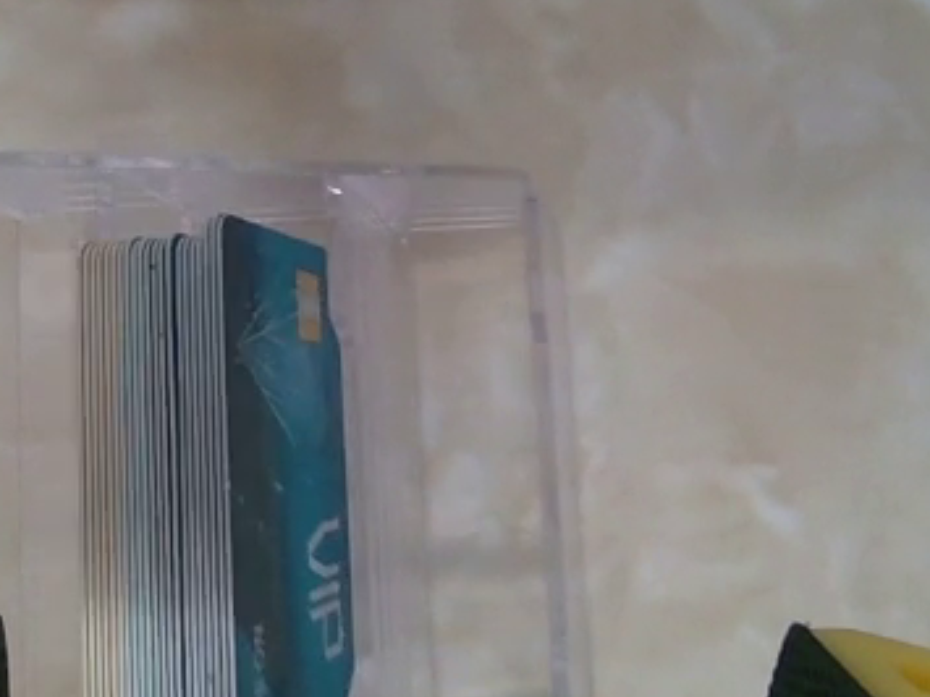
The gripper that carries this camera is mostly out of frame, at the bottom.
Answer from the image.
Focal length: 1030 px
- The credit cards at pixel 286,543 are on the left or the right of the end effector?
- For the credit cards at pixel 286,543, it's left.
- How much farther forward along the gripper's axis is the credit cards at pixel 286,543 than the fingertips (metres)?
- Estimated 0.047 metres.
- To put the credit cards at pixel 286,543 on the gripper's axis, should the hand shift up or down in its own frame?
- Move the gripper down.
